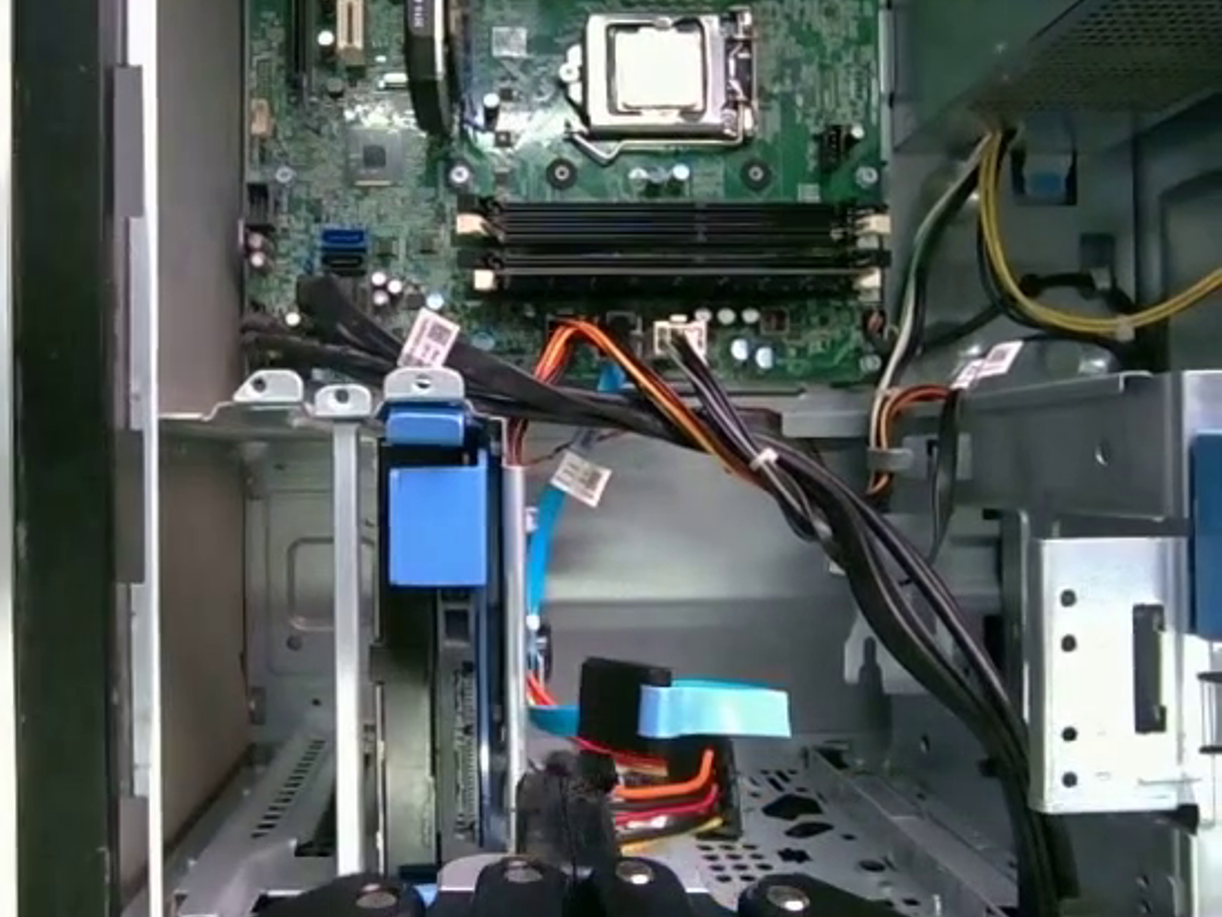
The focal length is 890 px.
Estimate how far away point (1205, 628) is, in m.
0.190
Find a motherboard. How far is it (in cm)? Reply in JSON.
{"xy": [520, 121], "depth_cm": 33.5}
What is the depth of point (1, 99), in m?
0.348
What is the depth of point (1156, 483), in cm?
20.2
